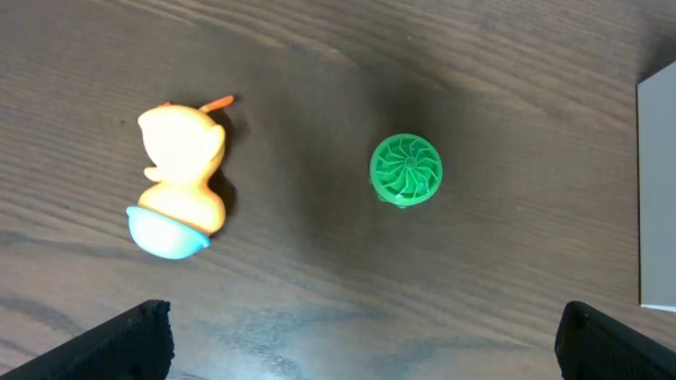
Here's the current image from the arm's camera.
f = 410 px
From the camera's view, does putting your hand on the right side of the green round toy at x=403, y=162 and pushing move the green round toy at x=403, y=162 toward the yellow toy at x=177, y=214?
yes
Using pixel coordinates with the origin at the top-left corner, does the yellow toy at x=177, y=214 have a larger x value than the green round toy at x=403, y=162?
no
